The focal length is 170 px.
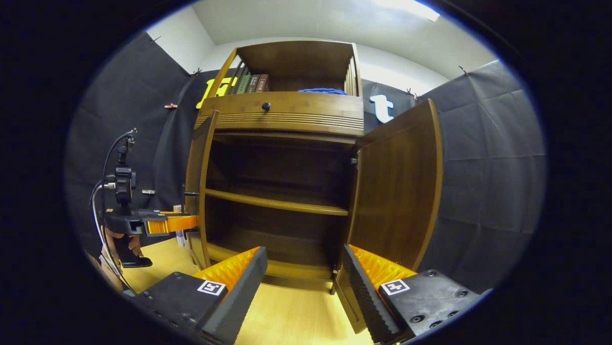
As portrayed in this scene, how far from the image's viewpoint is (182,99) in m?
0.872

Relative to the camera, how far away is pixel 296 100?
45.1cm

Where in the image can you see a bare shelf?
[278,200]

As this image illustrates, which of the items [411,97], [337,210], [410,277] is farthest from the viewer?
[411,97]

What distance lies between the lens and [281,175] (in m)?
0.830

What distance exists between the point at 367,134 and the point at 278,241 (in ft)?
2.298

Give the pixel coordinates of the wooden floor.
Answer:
(293, 318)

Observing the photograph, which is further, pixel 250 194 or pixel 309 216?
pixel 309 216

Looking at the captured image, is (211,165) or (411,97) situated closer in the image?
(211,165)

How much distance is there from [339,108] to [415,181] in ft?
1.130

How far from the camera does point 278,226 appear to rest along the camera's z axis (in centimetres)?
81.8

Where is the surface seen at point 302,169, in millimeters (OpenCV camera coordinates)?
(-19, -18, 830)

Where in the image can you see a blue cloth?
(324, 91)

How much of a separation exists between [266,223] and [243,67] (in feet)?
3.358

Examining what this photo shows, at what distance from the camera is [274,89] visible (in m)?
0.869

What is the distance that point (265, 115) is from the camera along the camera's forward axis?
450 millimetres

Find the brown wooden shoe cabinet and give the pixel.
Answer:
(283, 115)

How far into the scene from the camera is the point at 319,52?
1.974ft

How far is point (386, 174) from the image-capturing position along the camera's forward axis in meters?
0.264

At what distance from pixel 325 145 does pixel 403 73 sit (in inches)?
58.67

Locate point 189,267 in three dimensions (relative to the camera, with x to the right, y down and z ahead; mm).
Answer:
(-496, 452, 439)
